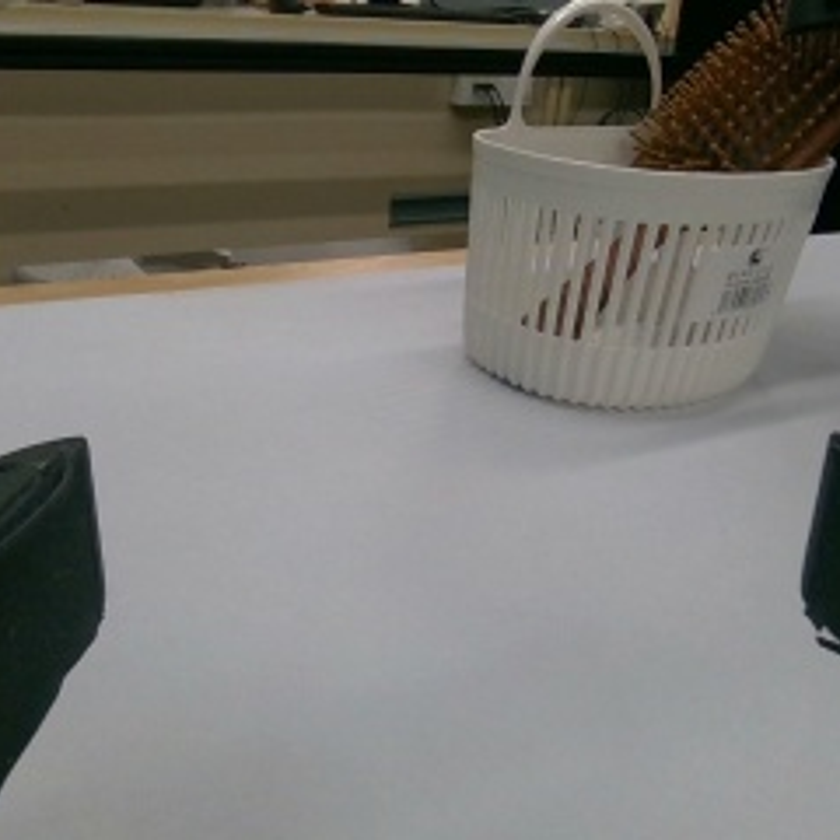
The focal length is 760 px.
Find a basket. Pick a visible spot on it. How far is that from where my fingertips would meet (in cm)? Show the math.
Where the fingertips would meet: at (433, 470), depth ≈ 11.4 cm
Basket: at (628, 260), depth ≈ 29.0 cm
Forward = object depth - fingertip depth = 29.0 - 11.4 = 17.6 cm
Right of the fingertips ≈ 9.0 cm
Down from the fingertips ≈ -6.9 cm
Distance = sqrt(forward^2 + right^2 + down^2) = sqrt(17.6^2 + 9.0^2 + (-6.9)^2) = 20.9 cm
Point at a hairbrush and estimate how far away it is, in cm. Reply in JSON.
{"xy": [778, 92], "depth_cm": 33.8}
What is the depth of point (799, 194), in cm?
29.5
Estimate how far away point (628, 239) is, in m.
0.286
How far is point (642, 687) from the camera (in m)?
0.195
